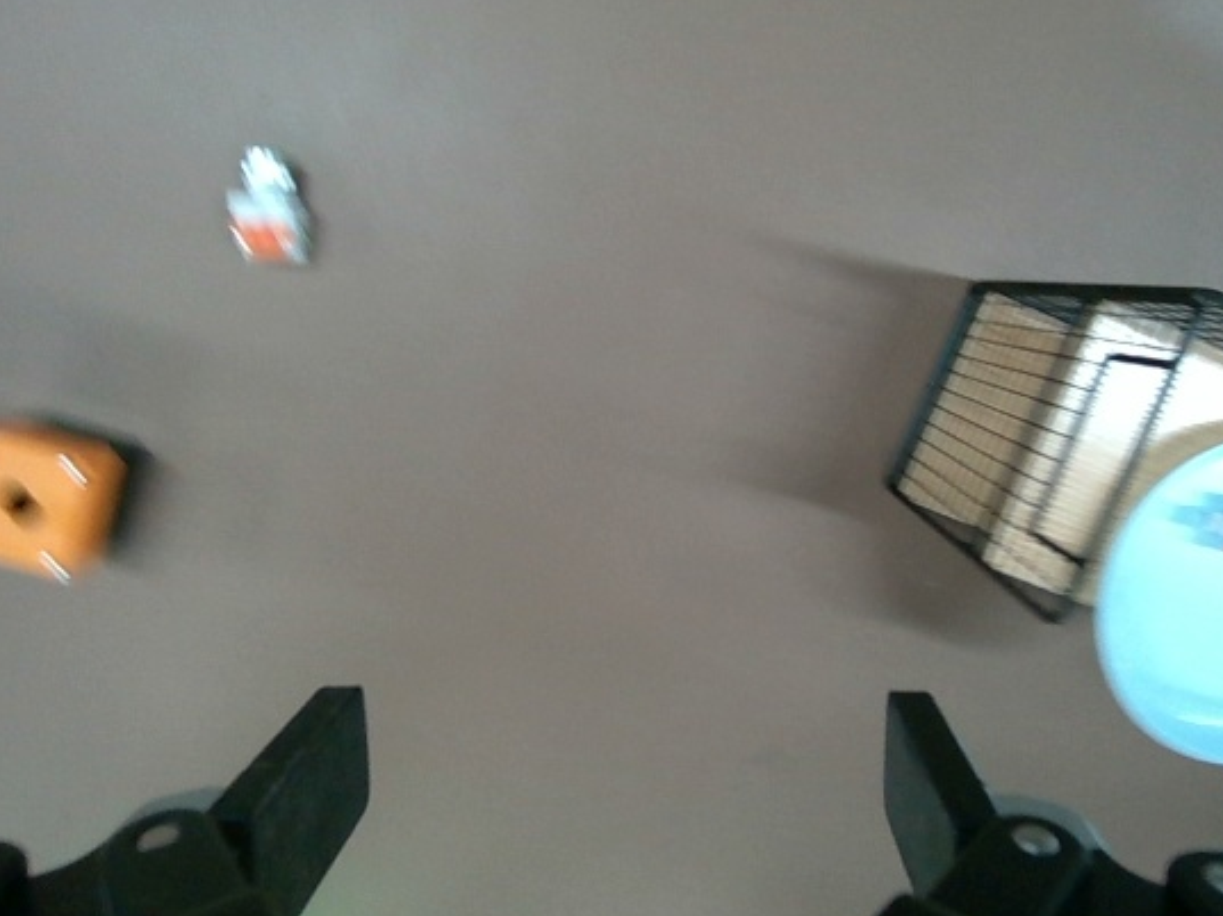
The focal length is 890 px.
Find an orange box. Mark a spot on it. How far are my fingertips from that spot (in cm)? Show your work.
Where the fingertips would meet: pixel (625, 740), depth ≈ 16.4 cm
Orange box: pixel (33, 500), depth ≈ 54.9 cm
Ahead = object depth − fingertip depth = 54.9 − 16.4 = 38.5 cm
Right of the fingertips ≈ -39.6 cm
Down from the fingertips ≈ -0.3 cm
Distance = √(ahead² + right² + down²) = √(38.5² + (-39.6)² + (-0.3)²) = 55.2 cm
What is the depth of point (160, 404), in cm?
59.4
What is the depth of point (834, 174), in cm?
59.2
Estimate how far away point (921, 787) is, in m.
0.126
